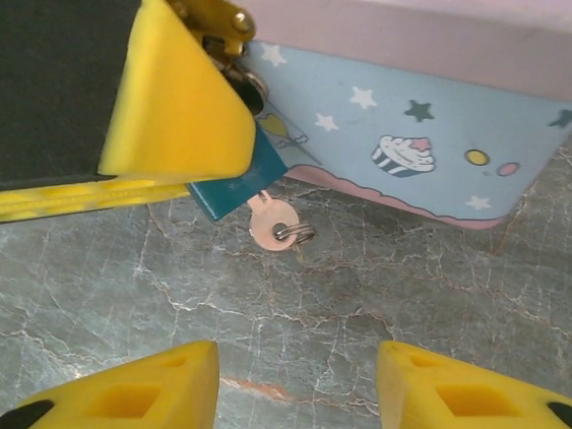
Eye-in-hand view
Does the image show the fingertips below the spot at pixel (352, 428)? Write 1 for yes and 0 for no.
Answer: 0.
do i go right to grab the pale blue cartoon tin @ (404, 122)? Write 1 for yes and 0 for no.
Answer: 1
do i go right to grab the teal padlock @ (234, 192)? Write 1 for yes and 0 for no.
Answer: 0
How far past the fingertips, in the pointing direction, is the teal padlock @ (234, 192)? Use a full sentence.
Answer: Along the gripper's pointing direction, the teal padlock @ (234, 192) lies ahead of the fingertips by 1.9 centimeters.
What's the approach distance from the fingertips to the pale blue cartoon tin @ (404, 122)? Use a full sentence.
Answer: The remaining forward travel before the fingers are even with the pale blue cartoon tin @ (404, 122) is 2.3 centimeters.
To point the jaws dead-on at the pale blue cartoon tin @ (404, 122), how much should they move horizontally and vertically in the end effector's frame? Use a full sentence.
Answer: The alignment correction needed for the pale blue cartoon tin @ (404, 122) in gripper coordinates is 2.5 centimeters right and 5.0 centimeters up.
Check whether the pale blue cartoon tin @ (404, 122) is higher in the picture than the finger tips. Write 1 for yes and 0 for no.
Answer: 1.
